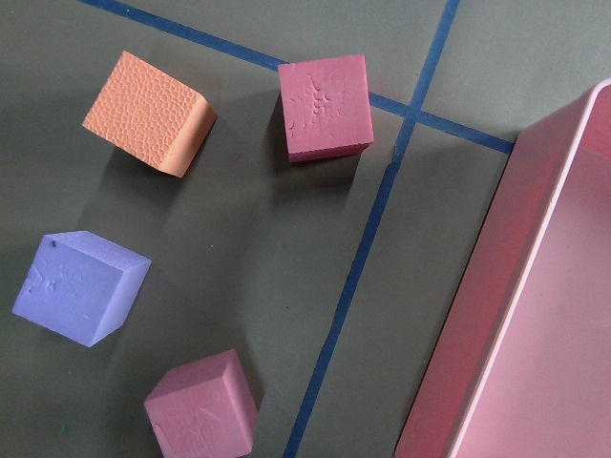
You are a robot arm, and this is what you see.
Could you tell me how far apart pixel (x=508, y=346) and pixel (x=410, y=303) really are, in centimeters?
roughly 9.0 centimeters
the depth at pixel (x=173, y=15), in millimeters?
The camera is 356 millimeters from pixel (x=173, y=15).
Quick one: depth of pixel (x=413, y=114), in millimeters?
About 362 millimeters from the camera.
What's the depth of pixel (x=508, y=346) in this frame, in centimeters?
It's 36.8 centimeters away.
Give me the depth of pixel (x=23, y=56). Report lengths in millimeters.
Pixel (x=23, y=56) sits about 355 millimeters away.
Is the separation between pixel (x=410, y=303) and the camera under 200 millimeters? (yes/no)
No
